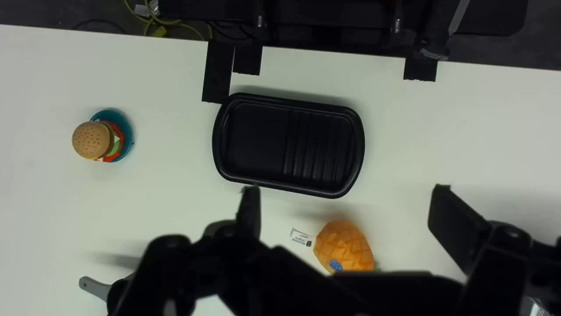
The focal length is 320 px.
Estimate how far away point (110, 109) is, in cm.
62.8
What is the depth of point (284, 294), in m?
0.082
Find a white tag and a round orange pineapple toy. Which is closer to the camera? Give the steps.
White tag: pixel (300, 237), depth ≈ 58.2 cm
Round orange pineapple toy: pixel (342, 248), depth ≈ 47.2 cm
Depths: 47.2 < 58.2
Answer: round orange pineapple toy
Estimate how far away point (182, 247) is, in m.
0.107
